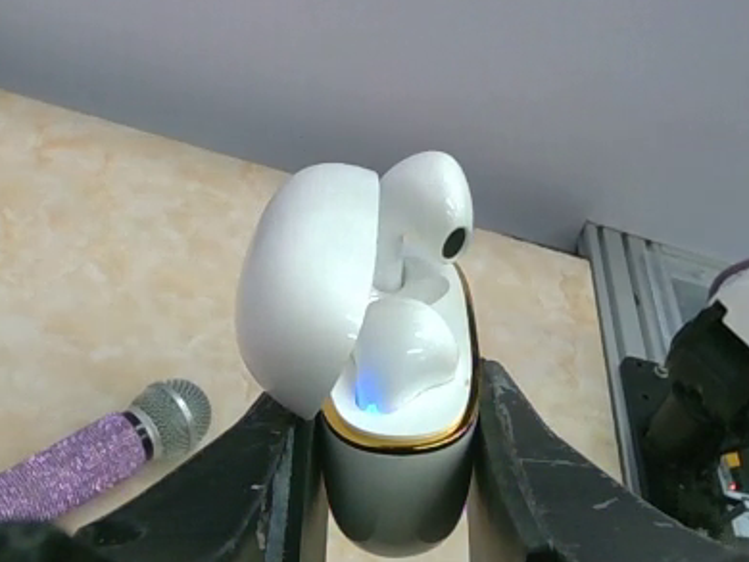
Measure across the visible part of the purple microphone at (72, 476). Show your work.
True size: about 3.9 cm
Opposite edges: (53, 444), (86, 501)
Apparent size = sqrt((86 - 53)^2 + (501 - 444)^2) = 66 px
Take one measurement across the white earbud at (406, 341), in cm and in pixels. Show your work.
True size: about 1.4 cm
Opposite edges: (406, 300), (406, 403)
Apparent size = 403 - 300 = 103 px
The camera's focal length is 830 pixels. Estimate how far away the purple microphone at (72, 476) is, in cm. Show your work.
Depth = focal length * true size / apparent size = 830 * 3.9 / 66 = 49.0 cm
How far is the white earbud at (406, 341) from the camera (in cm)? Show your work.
Depth = focal length * true size / apparent size = 830 * 1.4 / 103 = 11.3 cm
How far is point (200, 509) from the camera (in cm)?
8.4
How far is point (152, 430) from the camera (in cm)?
52.4
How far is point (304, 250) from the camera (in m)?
0.108
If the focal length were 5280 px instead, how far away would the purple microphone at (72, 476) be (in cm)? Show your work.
Depth = focal length * true size / apparent size = 5280 * 3.9 / 66 = 312.0 cm
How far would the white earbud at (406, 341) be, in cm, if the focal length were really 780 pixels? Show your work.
Depth = focal length * true size / apparent size = 780 * 1.4 / 103 = 10.6 cm
